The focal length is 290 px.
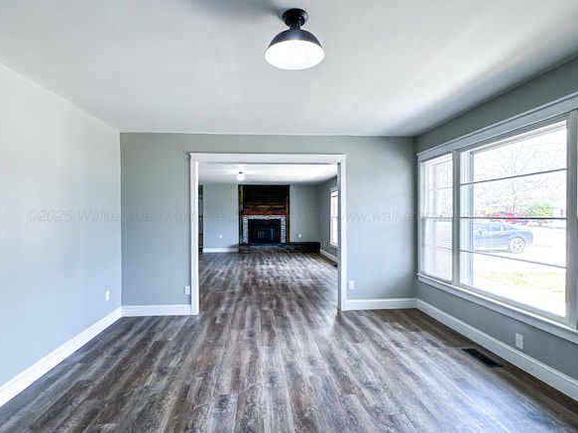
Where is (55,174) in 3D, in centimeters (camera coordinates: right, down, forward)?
(-215, -38, 261)

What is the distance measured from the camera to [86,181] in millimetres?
3092

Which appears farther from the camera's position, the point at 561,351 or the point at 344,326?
the point at 344,326

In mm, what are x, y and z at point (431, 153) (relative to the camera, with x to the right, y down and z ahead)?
(1833, -817, 3845)

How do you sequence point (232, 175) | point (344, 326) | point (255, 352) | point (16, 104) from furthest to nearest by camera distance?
point (232, 175) > point (344, 326) > point (255, 352) > point (16, 104)

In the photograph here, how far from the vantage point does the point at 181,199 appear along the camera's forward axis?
389 centimetres

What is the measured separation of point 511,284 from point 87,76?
163 inches

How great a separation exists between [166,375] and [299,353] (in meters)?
1.22

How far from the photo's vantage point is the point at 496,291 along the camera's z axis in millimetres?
2997

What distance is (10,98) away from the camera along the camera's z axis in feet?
6.99

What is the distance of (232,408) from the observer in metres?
2.02

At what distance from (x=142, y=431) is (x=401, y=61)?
305 centimetres

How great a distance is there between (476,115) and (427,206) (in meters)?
1.35

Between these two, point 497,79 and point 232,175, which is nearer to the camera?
point 497,79

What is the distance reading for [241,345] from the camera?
302 cm

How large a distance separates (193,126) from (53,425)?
3.06 m

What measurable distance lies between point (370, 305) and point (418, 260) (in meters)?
0.93

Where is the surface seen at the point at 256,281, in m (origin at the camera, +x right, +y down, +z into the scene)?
(-0.68, 1.34, 5.99)

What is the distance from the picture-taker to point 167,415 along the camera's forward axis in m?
1.95

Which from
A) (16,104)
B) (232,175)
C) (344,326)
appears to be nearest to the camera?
(16,104)

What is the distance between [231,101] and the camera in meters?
2.84

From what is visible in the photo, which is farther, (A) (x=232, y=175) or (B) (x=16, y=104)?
(A) (x=232, y=175)

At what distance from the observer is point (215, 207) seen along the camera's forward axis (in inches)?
413
